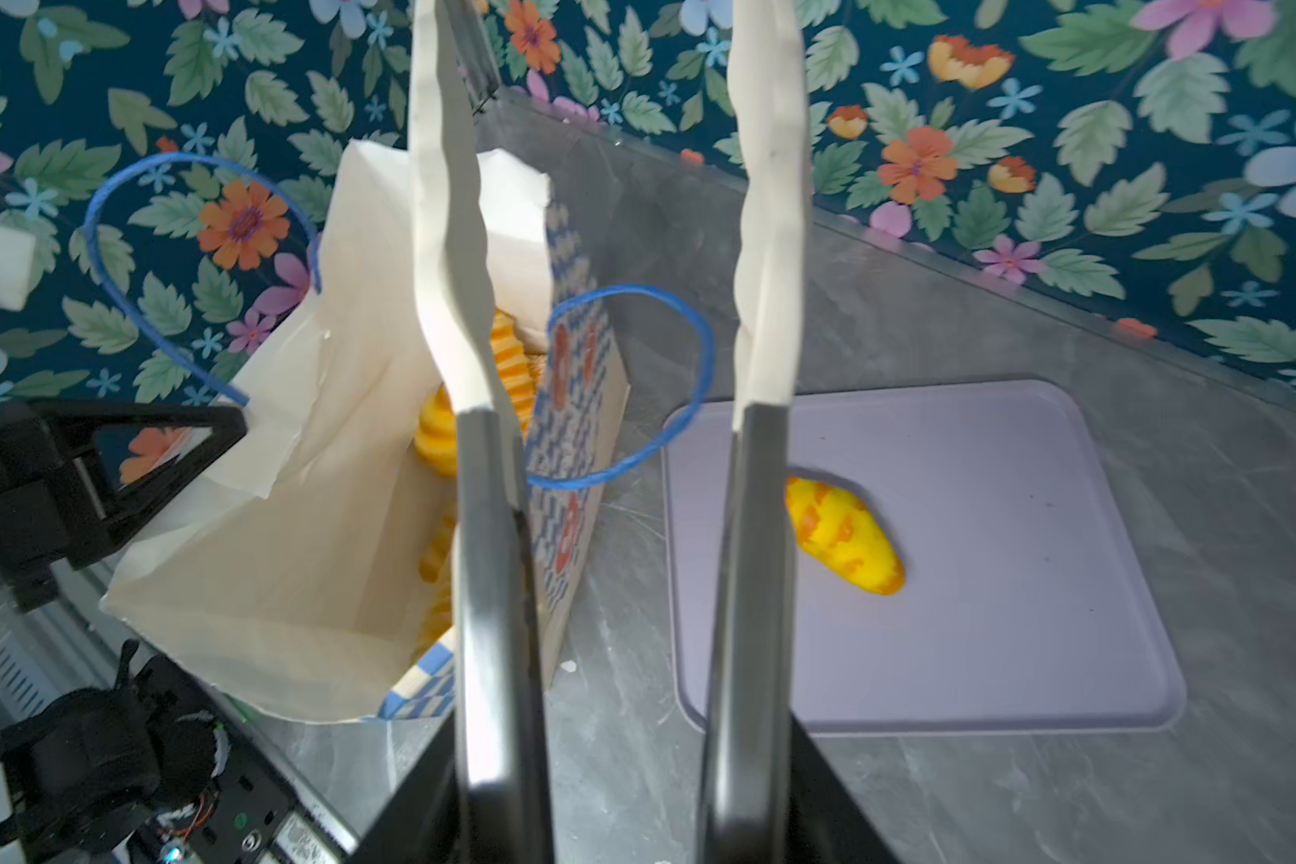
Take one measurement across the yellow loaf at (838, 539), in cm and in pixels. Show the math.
True span ≈ 5.7 cm
Opposite edges: (822, 563), (864, 505)
Apparent span = sqrt((864 - 822)^2 + (563 - 505)^2) = 72 px
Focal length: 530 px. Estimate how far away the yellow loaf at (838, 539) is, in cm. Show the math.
Depth = focal length * true span / apparent span = 530 * 5.7 / 72 = 42.0 cm
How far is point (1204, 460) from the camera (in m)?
0.461
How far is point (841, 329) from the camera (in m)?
0.551
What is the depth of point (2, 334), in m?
0.481
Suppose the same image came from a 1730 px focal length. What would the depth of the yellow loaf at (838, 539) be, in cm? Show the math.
Depth = focal length * true span / apparent span = 1730 * 5.7 / 72 = 137.0 cm
